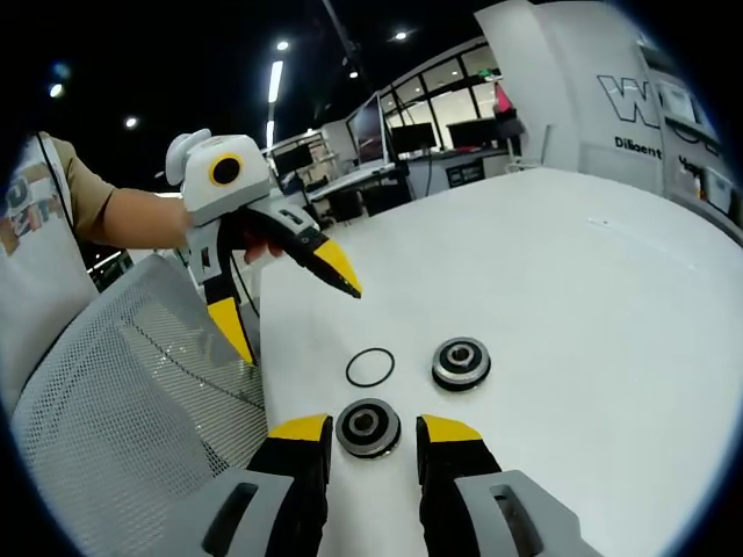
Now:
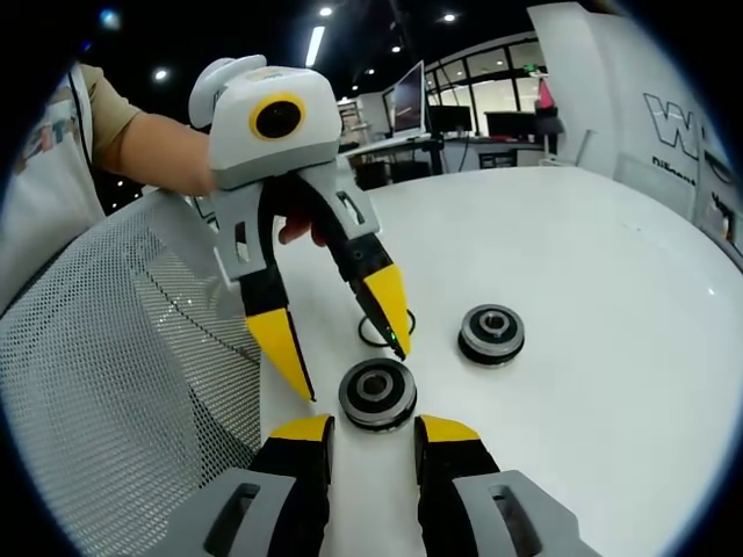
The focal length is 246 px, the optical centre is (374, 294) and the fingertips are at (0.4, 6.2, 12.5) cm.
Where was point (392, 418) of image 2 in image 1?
[381, 447]
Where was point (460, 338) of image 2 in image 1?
[433, 372]
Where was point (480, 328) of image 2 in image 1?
[448, 362]
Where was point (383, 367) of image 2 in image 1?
[369, 406]
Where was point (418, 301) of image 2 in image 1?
[395, 338]
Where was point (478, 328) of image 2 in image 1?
[447, 363]
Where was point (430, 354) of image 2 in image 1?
[409, 388]
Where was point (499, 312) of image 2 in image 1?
[464, 344]
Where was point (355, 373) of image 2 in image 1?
[347, 413]
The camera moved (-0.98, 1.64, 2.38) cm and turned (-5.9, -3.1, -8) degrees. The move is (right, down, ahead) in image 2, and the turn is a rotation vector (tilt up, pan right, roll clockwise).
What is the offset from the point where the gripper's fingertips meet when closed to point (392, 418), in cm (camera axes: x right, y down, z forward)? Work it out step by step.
In image 1: (381, 447)
Lens distortion: too large to triangulate
Estimated depth ≈ 11.0 cm
Right of the camera ≈ 0.9 cm
Down from the camera ≈ 6.1 cm
From the fingertips = (right, down, depth) − fingertips = (0.9, 6.1, 11.0) − (0.4, 6.2, 12.5) = (0.5, -0.1, -1.5) cm
Is that point where the fingertips would close? yes
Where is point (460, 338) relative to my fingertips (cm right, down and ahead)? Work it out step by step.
In image 1: (433, 372)
Lens distortion: too large to triangulate
Estimated depth ≈ 15.0 cm
Right of the camera ≈ 5.5 cm
Down from the camera ≈ 2.8 cm
From the fingertips = (right, down, depth) − fingertips = (5.5, 2.8, 15.0) − (0.4, 6.2, 12.5) = (5.1, -3.4, 2.5) cm
Is that point where the fingertips would close? no
